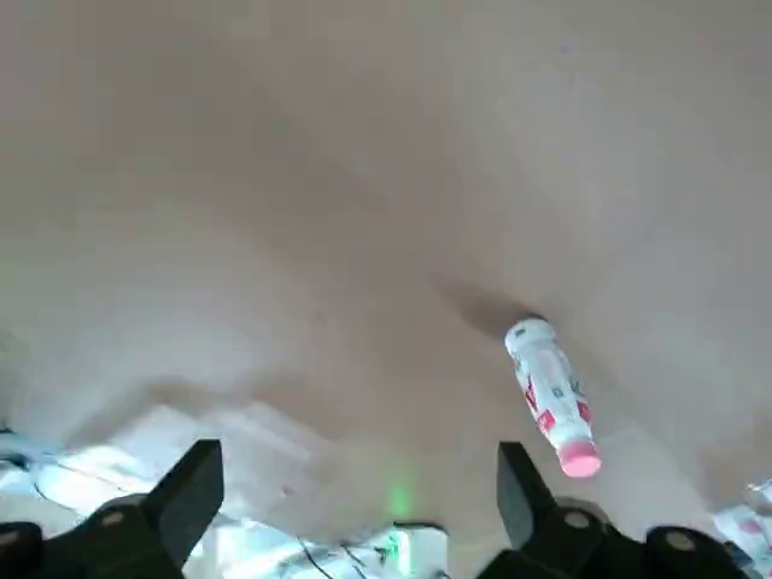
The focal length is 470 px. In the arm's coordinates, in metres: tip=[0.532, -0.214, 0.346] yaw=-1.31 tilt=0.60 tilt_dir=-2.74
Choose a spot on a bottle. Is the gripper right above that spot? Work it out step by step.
Bottle: at (550, 397)
Going straight down, the gripper lands at: (345, 99)
Gap right in the image: about 0.212 m
Gap up in the image: about -0.304 m
Image right, in the arm's axes = (cos(yaw), sin(yaw)) = (cos(-1.31), sin(-1.31)) = (0.258, -0.966)
Image up, in the arm's axes = (-sin(yaw), cos(yaw)) = (0.966, 0.258)
Move = gap right * image right + gap up * image up = 0.212 * (0.258, -0.966) + (-0.304) * (0.966, 0.258) = (-0.239, -0.283) m
Target = tip + move = (0.532, -0.214) + (-0.239, -0.283) = (0.293, -0.497) m
Distance to move = sqrt((-0.239)^2 + (-0.283)^2) = 0.370 m
Lined up (within 0.02 m)? 0.370 >= 0.02, so no
